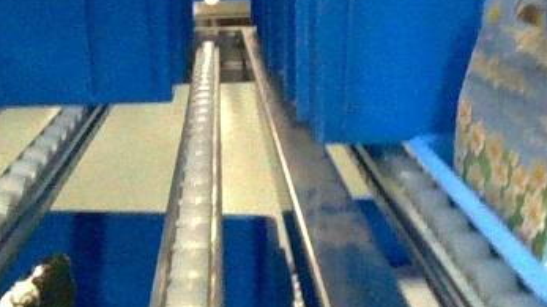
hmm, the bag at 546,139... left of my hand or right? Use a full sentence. To grasp the bag at 546,139, the jaws have to slide right.
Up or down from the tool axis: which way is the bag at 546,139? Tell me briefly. The gripper should go down.
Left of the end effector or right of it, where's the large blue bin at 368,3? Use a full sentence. Relative to the gripper, the large blue bin at 368,3 is on the right.
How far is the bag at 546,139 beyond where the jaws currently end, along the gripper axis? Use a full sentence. The forward offset of the bag at 546,139 from the gripper's fingertips along the tool axis is 20.3 centimetres.
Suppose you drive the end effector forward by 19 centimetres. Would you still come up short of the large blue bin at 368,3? Yes
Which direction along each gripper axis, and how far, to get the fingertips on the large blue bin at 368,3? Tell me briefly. It's 5.3 centimetres right, 9.0 centimetres down and 36.8 centimetres forward.
